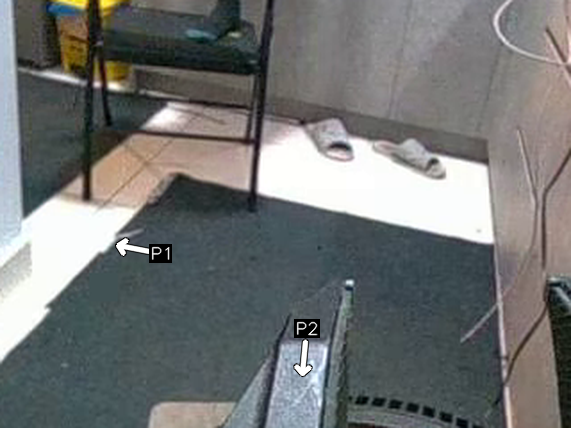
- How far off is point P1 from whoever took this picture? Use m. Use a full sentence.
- The camera is separated from point P1 by 1.57 metres.
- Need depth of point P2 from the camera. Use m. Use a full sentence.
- The distance from the camera to point P2 is 0.08 metres.
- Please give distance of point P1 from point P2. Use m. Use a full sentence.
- Point P1 and point P2 are 1.53 metres apart.
